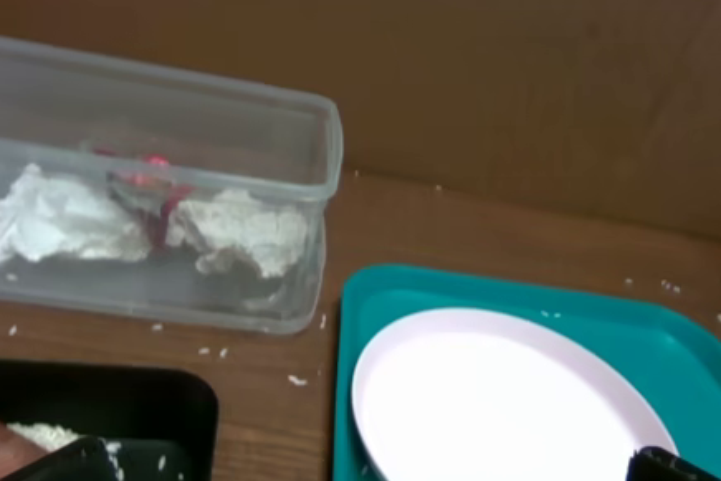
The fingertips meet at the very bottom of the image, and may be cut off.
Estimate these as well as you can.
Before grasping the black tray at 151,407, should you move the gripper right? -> No
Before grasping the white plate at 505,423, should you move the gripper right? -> Yes
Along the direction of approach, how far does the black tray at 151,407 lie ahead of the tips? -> 5.1in
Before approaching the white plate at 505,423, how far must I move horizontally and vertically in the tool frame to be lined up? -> Right by 3.1in, down by 5.7in
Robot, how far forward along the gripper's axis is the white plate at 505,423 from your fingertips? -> 6.9in
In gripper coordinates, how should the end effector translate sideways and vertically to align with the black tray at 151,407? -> Left by 4.1in, down by 3.7in
